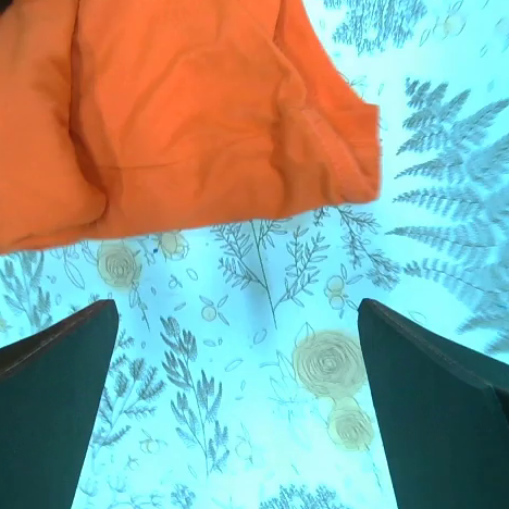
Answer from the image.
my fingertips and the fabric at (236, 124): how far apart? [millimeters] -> 124 millimeters
